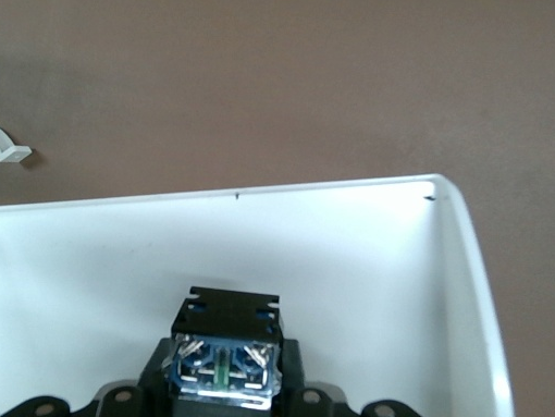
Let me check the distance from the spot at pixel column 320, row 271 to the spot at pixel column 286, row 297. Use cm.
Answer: 2.0 cm
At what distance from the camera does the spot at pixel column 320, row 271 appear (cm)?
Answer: 19.6 cm
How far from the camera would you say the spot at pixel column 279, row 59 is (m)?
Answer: 0.414 m
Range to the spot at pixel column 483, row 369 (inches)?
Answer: 6.4 in
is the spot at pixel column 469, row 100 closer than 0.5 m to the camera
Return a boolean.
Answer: true
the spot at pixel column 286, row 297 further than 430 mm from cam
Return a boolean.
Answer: false
